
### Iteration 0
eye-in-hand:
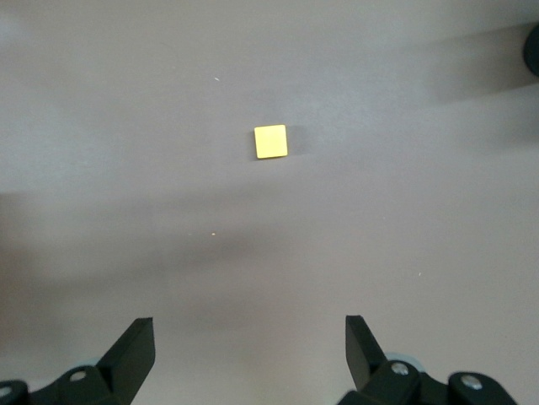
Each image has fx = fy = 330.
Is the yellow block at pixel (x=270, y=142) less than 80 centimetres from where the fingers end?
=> yep

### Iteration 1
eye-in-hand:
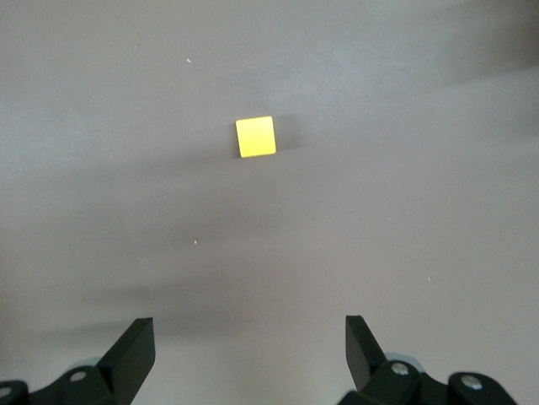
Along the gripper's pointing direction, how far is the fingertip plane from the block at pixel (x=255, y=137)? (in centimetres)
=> 29.3 centimetres
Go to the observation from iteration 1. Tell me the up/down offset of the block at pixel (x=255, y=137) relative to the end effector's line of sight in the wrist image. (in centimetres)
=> 11.7 centimetres up

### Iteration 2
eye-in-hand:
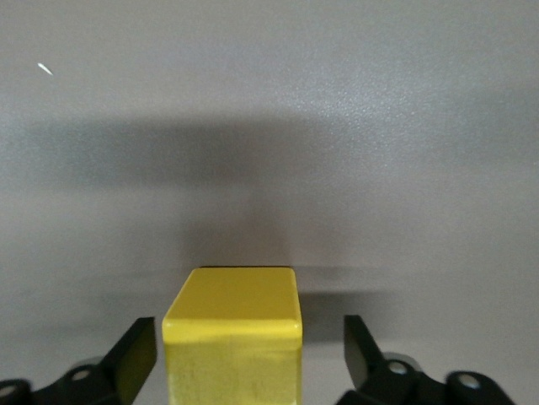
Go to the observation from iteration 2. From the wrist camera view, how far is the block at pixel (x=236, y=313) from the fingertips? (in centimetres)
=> 4.8 centimetres
